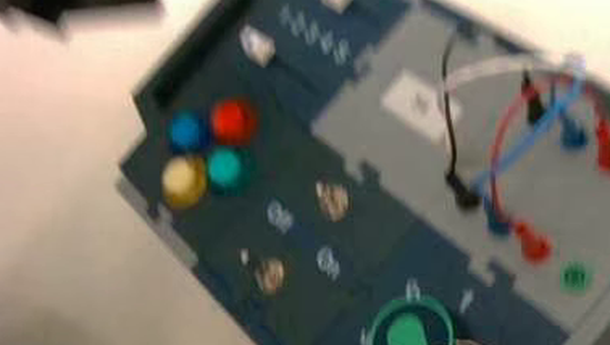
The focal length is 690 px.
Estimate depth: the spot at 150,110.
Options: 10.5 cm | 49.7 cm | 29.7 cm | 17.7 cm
49.7 cm
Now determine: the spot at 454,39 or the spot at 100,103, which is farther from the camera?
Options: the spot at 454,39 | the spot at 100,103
the spot at 100,103
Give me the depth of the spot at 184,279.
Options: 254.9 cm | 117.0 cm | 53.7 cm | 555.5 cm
53.7 cm
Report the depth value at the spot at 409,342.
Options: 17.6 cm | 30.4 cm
30.4 cm
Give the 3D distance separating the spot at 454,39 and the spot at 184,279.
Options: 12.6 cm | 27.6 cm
27.6 cm
